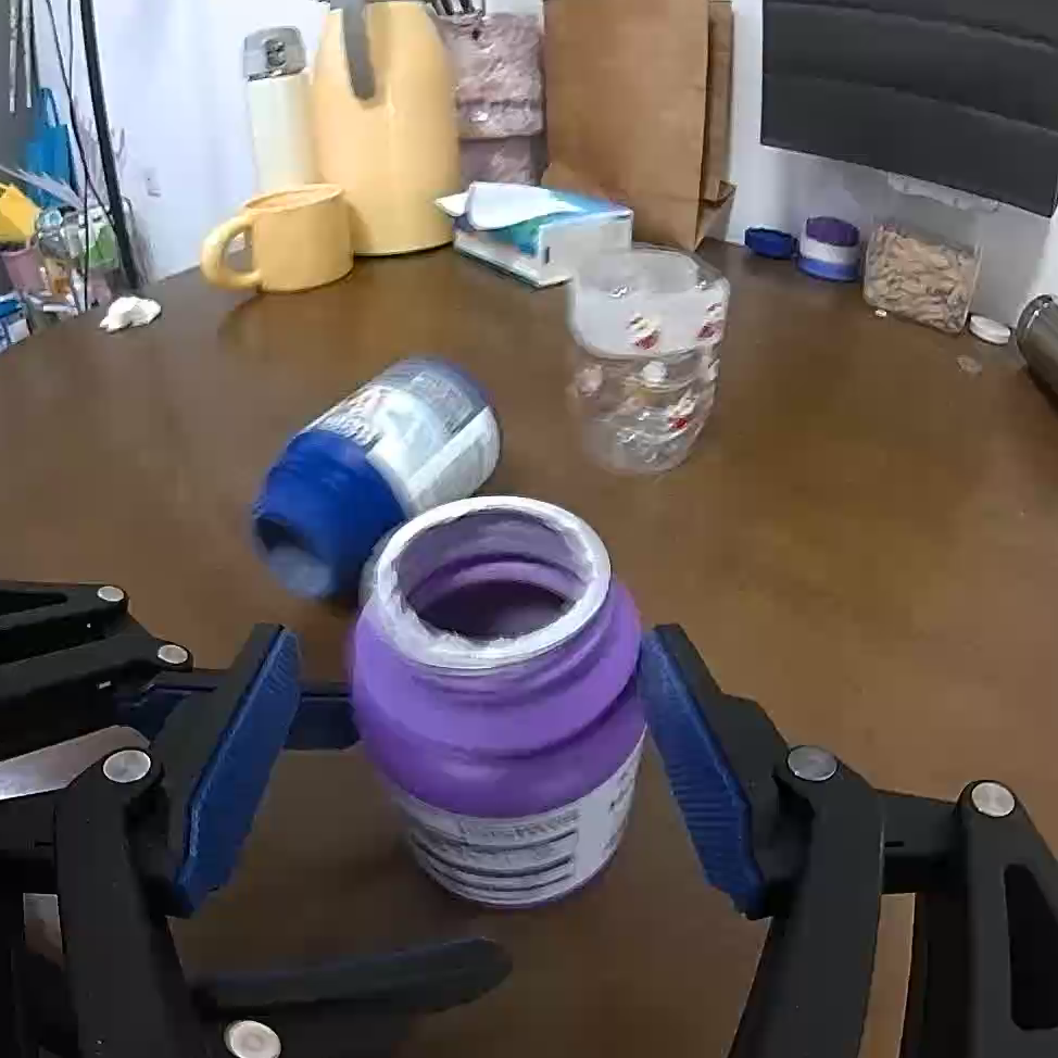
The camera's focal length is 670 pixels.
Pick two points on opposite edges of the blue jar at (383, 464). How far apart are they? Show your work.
True size: about 10.3 cm
Edge pixels: (269, 567), (475, 382)
Size in pixels = sqrt((475 - 269)^2 + (567 - 382)^2) = 277 px
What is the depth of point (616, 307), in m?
0.263
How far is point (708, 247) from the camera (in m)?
0.621
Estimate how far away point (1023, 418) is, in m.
0.333
